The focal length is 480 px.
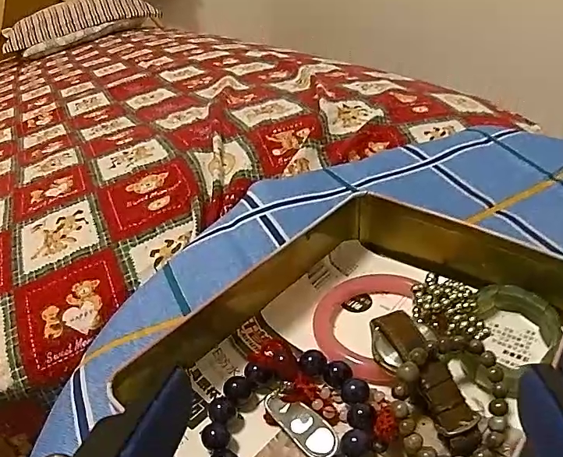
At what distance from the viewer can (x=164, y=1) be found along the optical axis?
2.067 metres

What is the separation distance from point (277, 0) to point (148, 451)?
245.4cm

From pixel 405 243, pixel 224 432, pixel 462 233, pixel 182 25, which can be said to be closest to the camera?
pixel 224 432

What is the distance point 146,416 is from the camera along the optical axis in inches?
3.55

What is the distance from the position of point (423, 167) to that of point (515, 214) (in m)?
0.092

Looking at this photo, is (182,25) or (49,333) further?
(182,25)

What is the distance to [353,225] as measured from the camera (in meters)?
0.304

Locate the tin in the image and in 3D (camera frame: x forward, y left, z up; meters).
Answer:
(473,249), at (0.259, -0.109, -0.012)

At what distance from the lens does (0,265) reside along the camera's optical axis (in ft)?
1.210

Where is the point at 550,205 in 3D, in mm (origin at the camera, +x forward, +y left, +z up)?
(328, -206, 19)

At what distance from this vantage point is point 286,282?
0.877 ft

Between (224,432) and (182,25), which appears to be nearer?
(224,432)

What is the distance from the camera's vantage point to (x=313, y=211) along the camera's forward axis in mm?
348

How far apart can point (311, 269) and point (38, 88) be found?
1022 millimetres

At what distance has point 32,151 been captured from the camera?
0.617m

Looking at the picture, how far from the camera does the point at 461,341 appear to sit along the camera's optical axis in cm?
20.5

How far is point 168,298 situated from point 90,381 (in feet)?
0.244

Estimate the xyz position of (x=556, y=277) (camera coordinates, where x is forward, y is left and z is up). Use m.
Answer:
(0.225, -0.146, -0.026)
